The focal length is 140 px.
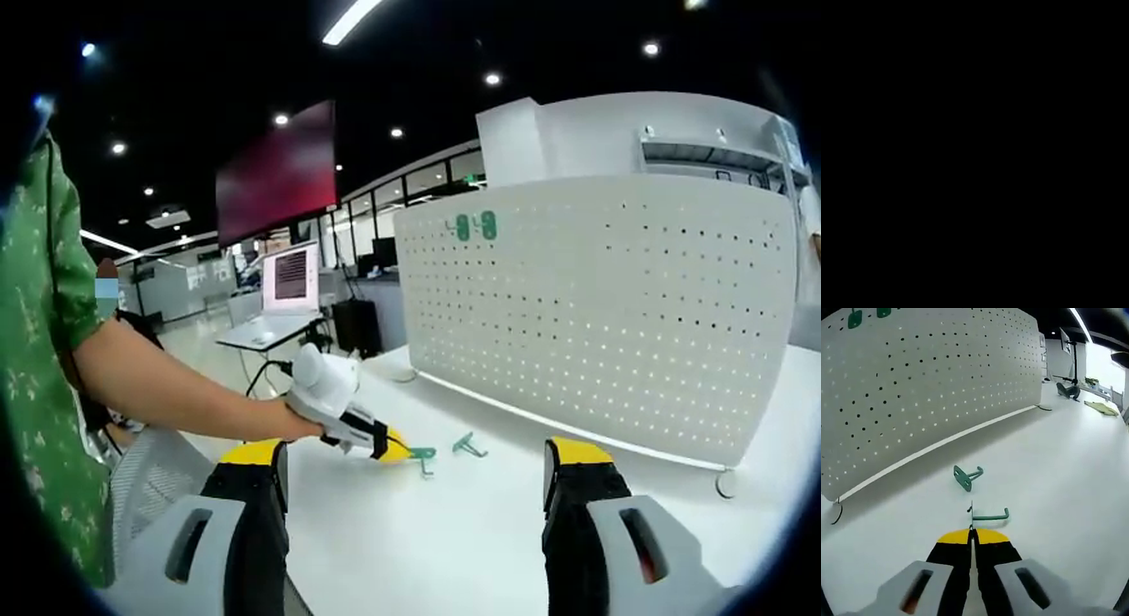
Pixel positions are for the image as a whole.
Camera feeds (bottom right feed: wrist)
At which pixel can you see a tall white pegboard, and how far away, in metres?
(909, 391), 0.189 metres

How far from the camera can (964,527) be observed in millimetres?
140

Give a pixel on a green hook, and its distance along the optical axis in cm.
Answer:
(990, 518), 14.0 cm

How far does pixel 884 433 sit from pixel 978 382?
0.714 ft

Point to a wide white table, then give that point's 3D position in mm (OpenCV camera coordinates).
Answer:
(1063, 456), at (168, -11, 219)

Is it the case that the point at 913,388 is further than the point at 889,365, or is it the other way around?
the point at 913,388

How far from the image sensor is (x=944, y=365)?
20.0cm

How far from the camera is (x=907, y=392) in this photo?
187 mm

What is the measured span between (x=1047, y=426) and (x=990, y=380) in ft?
0.608

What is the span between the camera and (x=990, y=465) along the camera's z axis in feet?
0.714

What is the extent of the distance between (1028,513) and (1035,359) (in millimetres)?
464

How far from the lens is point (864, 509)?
16.1cm

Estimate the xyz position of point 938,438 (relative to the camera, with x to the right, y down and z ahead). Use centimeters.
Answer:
(-7.5, -5.0, 27.1)

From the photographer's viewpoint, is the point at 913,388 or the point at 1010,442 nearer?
the point at 913,388

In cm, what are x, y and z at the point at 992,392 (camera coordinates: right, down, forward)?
(4.2, -16.8, 29.8)

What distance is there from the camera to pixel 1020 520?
0.140 metres

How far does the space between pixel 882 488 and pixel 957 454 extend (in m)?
0.156

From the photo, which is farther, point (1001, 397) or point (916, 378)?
point (1001, 397)

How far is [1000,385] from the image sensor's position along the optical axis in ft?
0.988

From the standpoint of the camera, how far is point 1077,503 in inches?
5.52
